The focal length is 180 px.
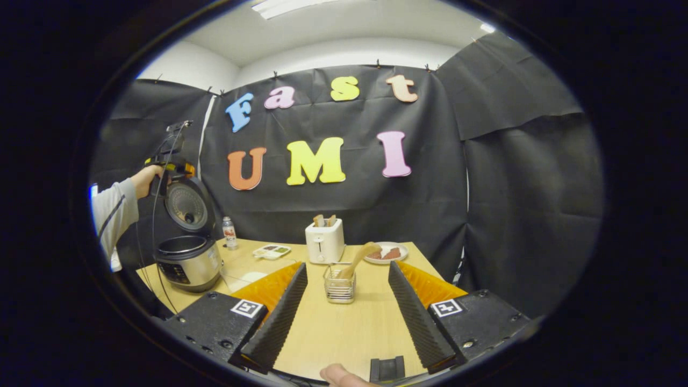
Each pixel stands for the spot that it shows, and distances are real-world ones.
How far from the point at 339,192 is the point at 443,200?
618 mm

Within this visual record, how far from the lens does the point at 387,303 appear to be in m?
0.36

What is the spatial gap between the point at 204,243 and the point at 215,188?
2.597ft

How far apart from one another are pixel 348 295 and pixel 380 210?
0.63 meters

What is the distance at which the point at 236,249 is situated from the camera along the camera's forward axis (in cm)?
75.5

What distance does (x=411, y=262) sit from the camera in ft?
1.95

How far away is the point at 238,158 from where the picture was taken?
0.99 meters

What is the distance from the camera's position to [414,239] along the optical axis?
934mm

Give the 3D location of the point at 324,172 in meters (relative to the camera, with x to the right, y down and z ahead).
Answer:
(-0.125, -0.163, 0.990)

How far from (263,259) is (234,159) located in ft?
2.65

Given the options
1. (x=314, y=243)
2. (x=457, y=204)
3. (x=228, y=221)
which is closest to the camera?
(x=314, y=243)

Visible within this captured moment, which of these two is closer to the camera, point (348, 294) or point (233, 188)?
point (348, 294)

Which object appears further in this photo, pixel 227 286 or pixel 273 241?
pixel 273 241

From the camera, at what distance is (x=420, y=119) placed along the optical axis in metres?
0.89

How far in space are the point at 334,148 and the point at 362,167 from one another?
22.1cm

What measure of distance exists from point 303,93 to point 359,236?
1161mm

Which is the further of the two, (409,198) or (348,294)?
(409,198)

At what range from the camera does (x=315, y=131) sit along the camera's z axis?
3.288ft

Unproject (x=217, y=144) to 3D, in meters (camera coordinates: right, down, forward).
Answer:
(-0.965, -0.448, 0.971)

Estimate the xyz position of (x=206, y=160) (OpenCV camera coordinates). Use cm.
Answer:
(-105.3, -31.7, 95.7)

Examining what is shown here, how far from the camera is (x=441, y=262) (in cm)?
92.3

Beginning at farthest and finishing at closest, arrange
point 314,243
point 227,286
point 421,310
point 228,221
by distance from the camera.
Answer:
point 228,221 → point 314,243 → point 227,286 → point 421,310

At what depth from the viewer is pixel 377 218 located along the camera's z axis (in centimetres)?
95.2
